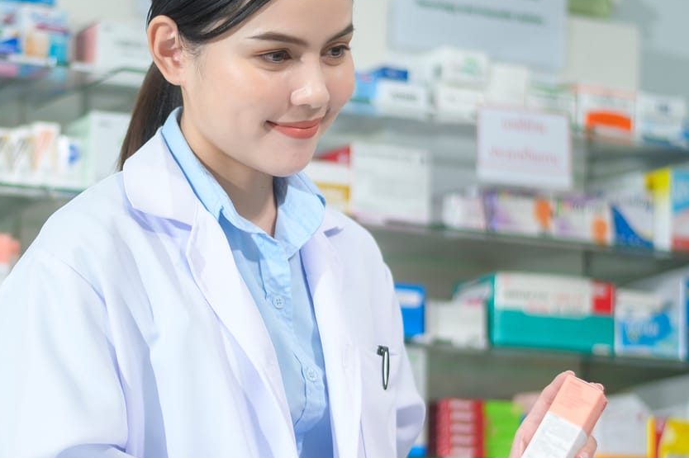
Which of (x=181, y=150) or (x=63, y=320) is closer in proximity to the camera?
(x=63, y=320)

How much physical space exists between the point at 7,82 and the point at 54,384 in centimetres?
286

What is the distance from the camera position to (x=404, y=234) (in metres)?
4.82

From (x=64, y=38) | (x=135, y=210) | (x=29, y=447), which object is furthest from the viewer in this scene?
(x=64, y=38)

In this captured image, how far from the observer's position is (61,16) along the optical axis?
14.3 ft

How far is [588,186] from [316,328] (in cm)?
351

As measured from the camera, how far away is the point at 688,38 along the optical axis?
19.8ft

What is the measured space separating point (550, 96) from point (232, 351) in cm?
333

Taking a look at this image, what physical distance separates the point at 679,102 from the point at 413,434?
3.24 m

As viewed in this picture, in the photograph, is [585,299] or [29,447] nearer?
[29,447]

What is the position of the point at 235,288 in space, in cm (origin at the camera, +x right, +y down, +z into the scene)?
(-14, 7, 194)

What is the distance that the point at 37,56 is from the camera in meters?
4.29

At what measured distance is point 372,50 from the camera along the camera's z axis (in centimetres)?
525

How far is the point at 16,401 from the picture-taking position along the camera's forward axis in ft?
5.69

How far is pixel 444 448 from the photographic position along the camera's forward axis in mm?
4707

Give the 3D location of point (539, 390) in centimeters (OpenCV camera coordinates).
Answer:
(64, 54, 516)

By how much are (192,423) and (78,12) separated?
10.2 feet

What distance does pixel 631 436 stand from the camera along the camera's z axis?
4.94m

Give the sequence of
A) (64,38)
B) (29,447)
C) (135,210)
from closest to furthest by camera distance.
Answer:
(29,447) → (135,210) → (64,38)

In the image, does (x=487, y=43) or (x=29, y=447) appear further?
(x=487, y=43)

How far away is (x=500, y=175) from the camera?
4853 mm

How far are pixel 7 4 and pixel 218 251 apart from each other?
8.35 feet

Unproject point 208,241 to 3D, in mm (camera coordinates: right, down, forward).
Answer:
(-173, 16, 1964)
